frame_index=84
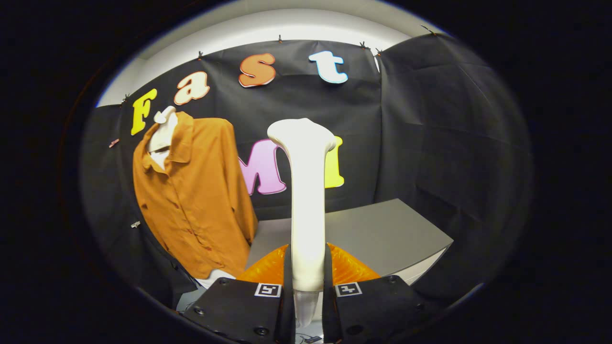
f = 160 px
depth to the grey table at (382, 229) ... 38.7 cm.
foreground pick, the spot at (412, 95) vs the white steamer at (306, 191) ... The white steamer at (306, 191).
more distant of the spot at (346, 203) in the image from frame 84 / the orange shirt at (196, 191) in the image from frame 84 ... The spot at (346, 203) in the image from frame 84.
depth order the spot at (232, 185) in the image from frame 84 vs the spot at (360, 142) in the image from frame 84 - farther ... The spot at (360, 142) in the image from frame 84.
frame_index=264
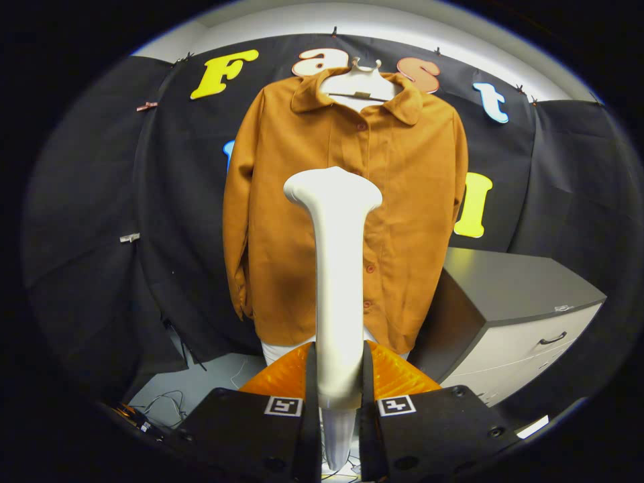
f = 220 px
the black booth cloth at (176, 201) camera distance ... 75.4 cm.
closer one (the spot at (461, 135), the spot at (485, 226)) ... The spot at (461, 135).
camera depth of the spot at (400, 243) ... 36.6 cm.
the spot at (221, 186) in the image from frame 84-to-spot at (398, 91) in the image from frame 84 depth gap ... 33.6 cm.
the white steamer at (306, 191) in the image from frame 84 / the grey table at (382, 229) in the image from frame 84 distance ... 36.5 cm.
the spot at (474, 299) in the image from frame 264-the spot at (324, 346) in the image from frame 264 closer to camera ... The spot at (324, 346) in the image from frame 264.
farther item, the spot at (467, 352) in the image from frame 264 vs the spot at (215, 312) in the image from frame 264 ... The spot at (215, 312) in the image from frame 264.
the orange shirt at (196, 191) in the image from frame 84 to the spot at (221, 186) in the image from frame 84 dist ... 8.0 cm.
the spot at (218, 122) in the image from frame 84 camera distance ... 32.2 cm.
